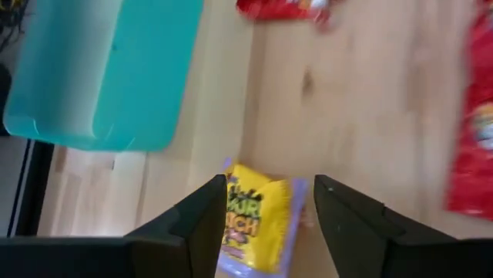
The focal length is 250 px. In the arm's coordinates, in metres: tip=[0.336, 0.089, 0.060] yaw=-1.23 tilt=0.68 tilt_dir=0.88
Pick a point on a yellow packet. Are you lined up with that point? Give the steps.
Yellow packet: pixel (259, 195)
Going straight down, the gripper lands at: (301, 189)
Gap right in the image ≈ -0.025 m
Gap up in the image ≈ -0.005 m
Image right, in the arm's axes = (cos(yaw), sin(yaw)) = (cos(-1.23), sin(-1.23)) = (0.334, -0.942)
Image up, in the arm's axes = (-sin(yaw), cos(yaw)) = (0.942, 0.334)
Move = gap right · image right + gap up · image up = -0.025 · (0.334, -0.942) + (-0.005) · (0.942, 0.334) = (-0.013, 0.022) m
Target = tip + move = (0.336, 0.089) + (-0.013, 0.022) = (0.323, 0.111) m
Length of the move = √((-0.013)² + 0.022²) = 0.026 m
Lined up (within 0.02 m)? 0.026 ≥ 0.02, so no
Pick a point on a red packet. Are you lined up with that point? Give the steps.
Red packet: pixel (470, 201)
Going straight down, the gripper lands at: (301, 189)
Gap right in the image ≈ 0.091 m
Gap up in the image ≈ -0.008 m
Image right, in the arm's axes = (cos(yaw), sin(yaw)) = (cos(-1.23), sin(-1.23)) = (0.334, -0.942)
Image up, in the arm's axes = (-sin(yaw), cos(yaw)) = (0.942, 0.334)
Move = gap right · image right + gap up · image up = 0.091 · (0.334, -0.942) + (-0.008) · (0.942, 0.334) = (0.023, -0.088) m
Target = tip + move = (0.336, 0.089) + (0.023, -0.088) = (0.359, 0.001) m
Length of the move = √(0.023² + (-0.088)²) = 0.091 m
Lined up (within 0.02 m)? 0.091 ≥ 0.02, so no
